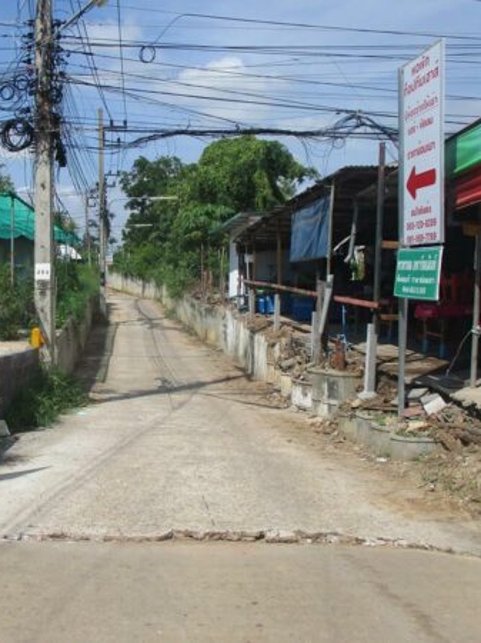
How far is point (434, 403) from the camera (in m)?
8.414
